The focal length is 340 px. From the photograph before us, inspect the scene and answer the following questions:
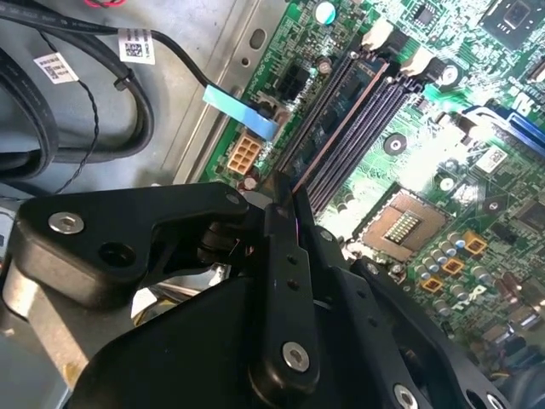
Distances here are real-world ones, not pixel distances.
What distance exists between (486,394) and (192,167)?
15.9 cm

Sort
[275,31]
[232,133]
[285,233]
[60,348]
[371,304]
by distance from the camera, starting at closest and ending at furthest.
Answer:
[60,348]
[371,304]
[285,233]
[275,31]
[232,133]

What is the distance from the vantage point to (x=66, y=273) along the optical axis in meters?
0.06

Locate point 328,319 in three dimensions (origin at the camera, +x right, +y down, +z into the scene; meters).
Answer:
(0.014, 0.029, 0.085)

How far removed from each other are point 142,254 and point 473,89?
16.5 cm

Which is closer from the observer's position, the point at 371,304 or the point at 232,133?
the point at 371,304

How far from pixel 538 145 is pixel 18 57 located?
9.96 inches

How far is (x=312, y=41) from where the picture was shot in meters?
0.15

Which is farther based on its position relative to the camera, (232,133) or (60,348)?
(232,133)

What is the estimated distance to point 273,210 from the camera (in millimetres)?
121

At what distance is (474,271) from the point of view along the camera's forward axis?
0.22m

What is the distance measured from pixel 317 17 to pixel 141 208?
0.10 meters

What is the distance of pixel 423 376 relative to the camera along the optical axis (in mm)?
88

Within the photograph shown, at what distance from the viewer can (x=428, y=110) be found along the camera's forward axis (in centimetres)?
16.4

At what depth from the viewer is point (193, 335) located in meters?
0.07

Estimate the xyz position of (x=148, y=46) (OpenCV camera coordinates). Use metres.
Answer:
(-0.050, -0.064, 0.136)

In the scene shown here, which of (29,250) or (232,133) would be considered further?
(232,133)

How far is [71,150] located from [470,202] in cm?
22.0

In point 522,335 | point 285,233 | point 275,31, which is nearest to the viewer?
point 285,233

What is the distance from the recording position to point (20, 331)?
0.237 ft

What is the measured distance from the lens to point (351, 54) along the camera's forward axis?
14.5 centimetres

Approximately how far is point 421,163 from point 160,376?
0.542 ft

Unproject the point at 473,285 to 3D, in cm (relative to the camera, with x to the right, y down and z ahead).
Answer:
(13.6, 5.5, 22.6)
